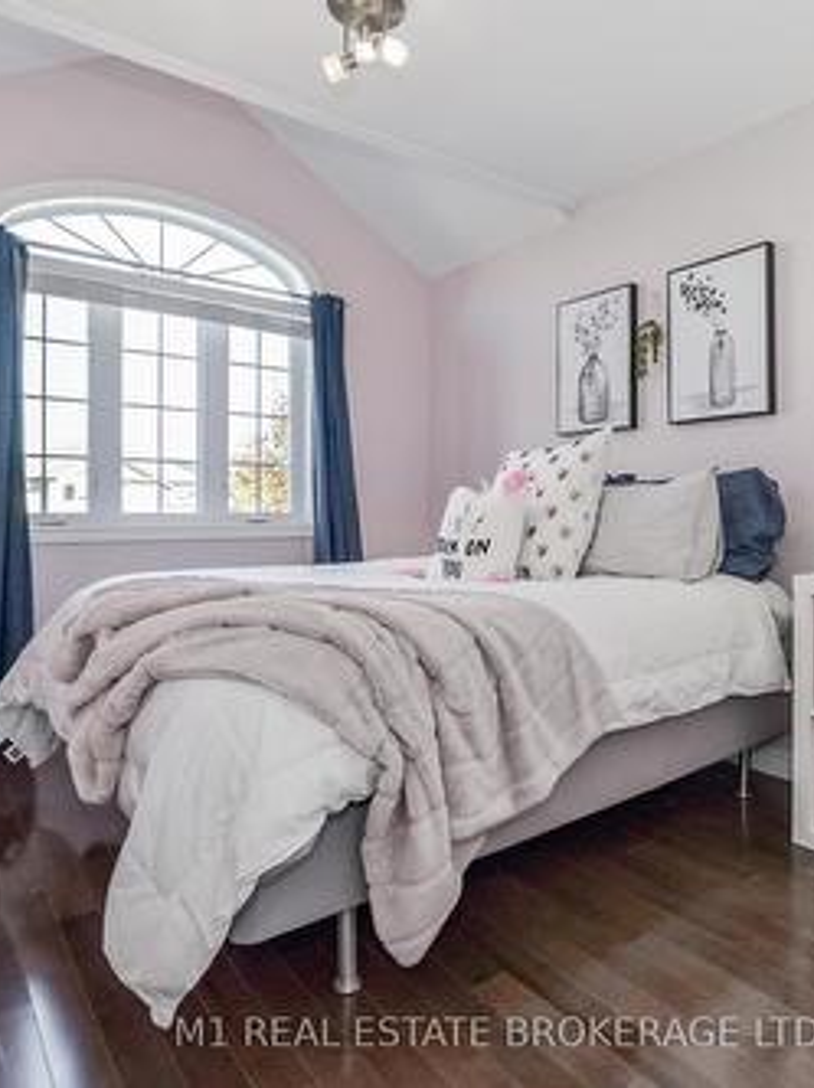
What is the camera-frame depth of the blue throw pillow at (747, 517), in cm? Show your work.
Edges: (751, 467), (754, 582)
Actual size across the line of sight ≈ 38.5 cm
Apparent size = √((754 - 751)² + (582 - 467)²) = 115 px
Focal length ≈ 770 px
Distance from the camera = focal length × actual size / apparent size = 770 × 38.5 / 115 = 257.8 cm
